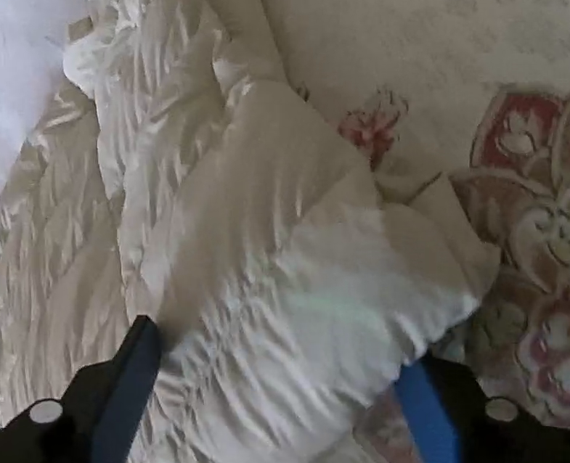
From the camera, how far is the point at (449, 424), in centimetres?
7.4 centimetres

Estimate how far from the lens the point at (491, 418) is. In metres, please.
0.073 metres

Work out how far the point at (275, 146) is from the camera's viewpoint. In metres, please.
0.125 metres

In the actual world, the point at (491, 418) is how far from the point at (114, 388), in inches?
3.0 inches

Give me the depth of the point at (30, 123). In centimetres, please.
28.7 centimetres

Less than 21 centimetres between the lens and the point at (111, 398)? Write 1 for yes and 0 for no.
1

